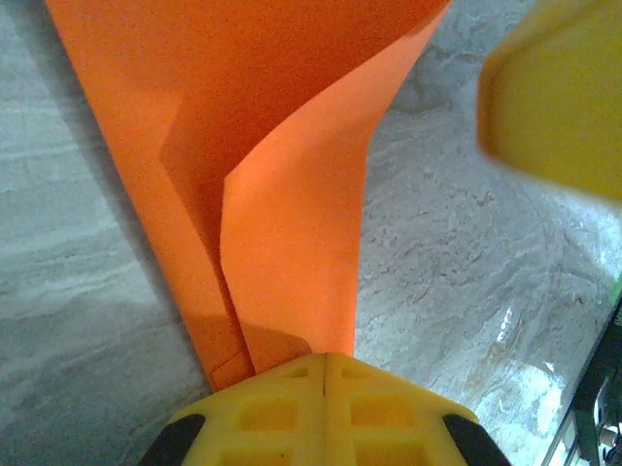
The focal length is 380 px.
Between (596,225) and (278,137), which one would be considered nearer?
(278,137)

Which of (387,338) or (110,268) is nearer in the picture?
(110,268)

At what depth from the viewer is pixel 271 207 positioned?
3.12 inches

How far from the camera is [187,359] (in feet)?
0.24

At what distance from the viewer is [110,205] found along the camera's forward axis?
0.06m

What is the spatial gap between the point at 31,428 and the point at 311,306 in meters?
0.05

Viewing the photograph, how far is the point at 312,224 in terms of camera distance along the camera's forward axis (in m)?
0.09

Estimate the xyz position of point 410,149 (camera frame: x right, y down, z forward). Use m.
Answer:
(0.028, -0.025, 0.114)

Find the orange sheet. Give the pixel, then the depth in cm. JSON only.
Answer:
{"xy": [293, 194], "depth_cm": 8.3}

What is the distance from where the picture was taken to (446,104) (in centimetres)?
12.4

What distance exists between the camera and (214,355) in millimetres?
75

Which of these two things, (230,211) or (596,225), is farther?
(596,225)

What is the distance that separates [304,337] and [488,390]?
0.11m

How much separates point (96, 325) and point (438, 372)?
110mm

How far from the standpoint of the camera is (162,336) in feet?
0.23

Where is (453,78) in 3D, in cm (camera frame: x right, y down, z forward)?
(4.6, -5.2, 12.6)

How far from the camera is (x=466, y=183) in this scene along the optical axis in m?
0.14

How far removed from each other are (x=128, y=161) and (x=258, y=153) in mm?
24
